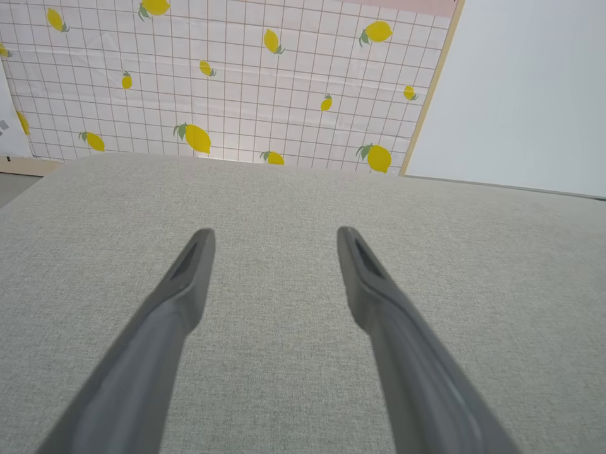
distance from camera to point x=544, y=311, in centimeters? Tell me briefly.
Measured from the camera, point x=544, y=311 is 29.5 cm away.

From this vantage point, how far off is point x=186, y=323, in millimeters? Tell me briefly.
From the lens, point x=186, y=323 is about 77 mm away.

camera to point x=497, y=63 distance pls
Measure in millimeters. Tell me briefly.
The camera is separated from point x=497, y=63 by 1003 mm.

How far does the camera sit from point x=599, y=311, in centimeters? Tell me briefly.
The range from the camera to point x=599, y=311 is 30.8 cm.

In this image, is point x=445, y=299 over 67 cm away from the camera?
No

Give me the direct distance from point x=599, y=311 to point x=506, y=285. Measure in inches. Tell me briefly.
As the crow flies, point x=599, y=311 to point x=506, y=285 is 3.4 in.

